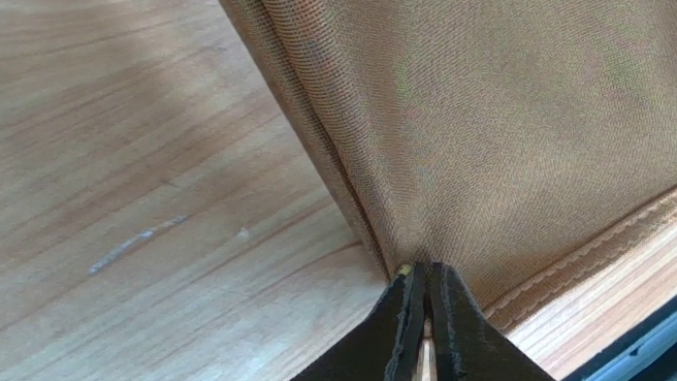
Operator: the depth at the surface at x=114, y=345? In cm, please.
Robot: 13.3
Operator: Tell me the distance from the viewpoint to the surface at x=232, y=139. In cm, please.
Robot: 12.2
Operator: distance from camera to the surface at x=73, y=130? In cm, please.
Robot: 11.2
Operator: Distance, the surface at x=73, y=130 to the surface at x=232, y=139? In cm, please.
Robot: 2.5
